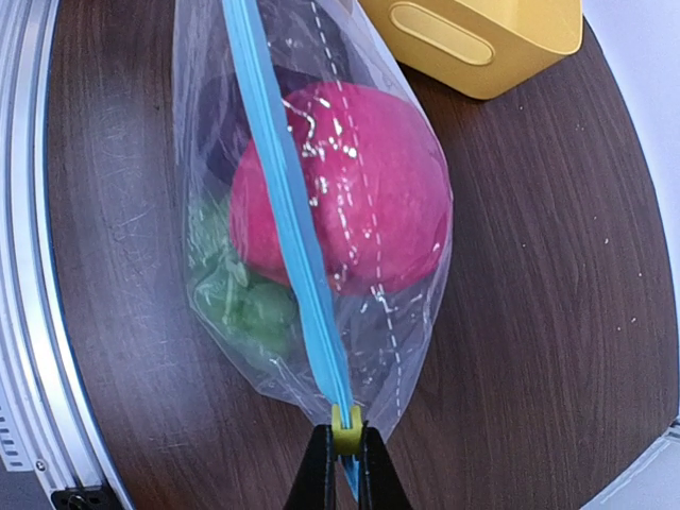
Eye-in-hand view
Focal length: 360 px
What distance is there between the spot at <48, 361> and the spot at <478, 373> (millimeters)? The distance is about 367 millimeters.
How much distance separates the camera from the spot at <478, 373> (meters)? Somewhere near 0.290 meters.
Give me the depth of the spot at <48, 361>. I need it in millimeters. 215 millimeters.
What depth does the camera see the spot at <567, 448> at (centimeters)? That's 30.7 centimeters.
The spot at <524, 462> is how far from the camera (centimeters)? Approximately 29.4 centimeters.
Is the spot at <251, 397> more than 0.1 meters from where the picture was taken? Yes
